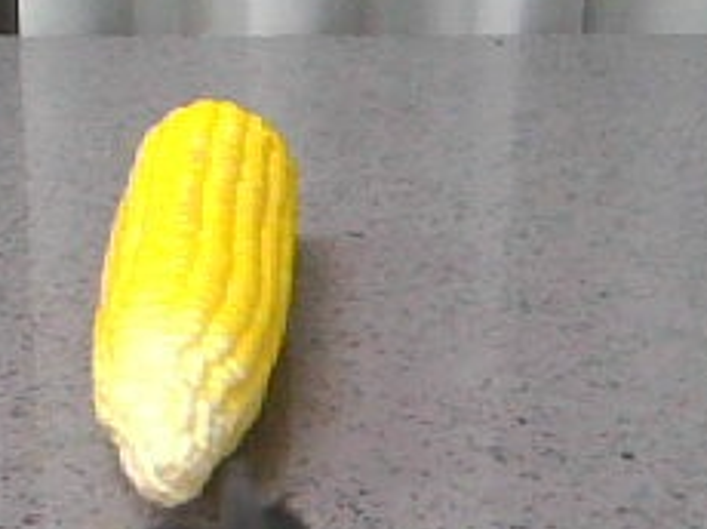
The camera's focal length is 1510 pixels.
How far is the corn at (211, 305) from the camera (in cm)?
36.0
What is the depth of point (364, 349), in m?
0.407
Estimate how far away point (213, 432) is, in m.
0.308
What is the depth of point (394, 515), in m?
0.326
